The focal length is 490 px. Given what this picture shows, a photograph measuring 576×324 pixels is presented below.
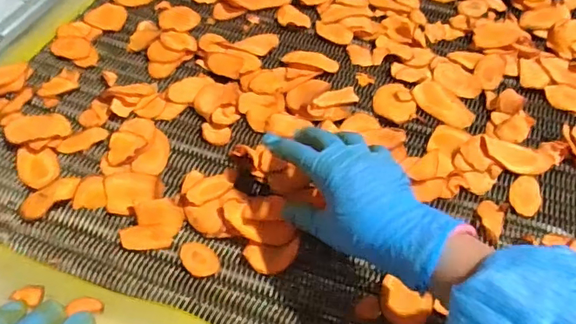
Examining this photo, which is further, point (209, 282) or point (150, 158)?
point (150, 158)

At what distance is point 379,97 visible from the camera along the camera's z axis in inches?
22.30

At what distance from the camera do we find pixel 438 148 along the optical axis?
0.520 meters

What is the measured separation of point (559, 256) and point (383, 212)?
11.4 centimetres

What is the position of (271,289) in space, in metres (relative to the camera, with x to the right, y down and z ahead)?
(-0.014, 0.111, 0.427)

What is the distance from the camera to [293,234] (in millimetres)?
443

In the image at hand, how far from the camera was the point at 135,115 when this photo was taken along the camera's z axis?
532 millimetres

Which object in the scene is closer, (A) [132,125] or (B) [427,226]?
(B) [427,226]

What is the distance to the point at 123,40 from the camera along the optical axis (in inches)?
23.68

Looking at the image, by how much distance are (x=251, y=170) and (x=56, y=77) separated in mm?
253

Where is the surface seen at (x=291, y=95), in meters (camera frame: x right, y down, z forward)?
(0.003, -0.075, 0.551)

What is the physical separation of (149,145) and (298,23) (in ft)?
0.851

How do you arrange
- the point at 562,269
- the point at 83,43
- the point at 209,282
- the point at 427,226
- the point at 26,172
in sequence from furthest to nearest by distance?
the point at 83,43, the point at 26,172, the point at 209,282, the point at 427,226, the point at 562,269

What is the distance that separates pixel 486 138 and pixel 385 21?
0.223 m

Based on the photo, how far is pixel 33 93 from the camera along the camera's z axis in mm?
538

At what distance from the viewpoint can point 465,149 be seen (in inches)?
20.13

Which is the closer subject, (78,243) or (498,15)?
(78,243)

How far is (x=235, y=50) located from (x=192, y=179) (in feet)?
0.624

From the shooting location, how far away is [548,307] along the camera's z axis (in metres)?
0.272

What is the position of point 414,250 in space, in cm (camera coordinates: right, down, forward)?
(8.5, 5.9, 32.9)

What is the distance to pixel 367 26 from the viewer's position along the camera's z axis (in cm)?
64.1

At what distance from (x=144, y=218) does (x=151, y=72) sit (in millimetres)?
201

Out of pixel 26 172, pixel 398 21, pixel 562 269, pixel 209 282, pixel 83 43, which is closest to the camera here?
pixel 562 269
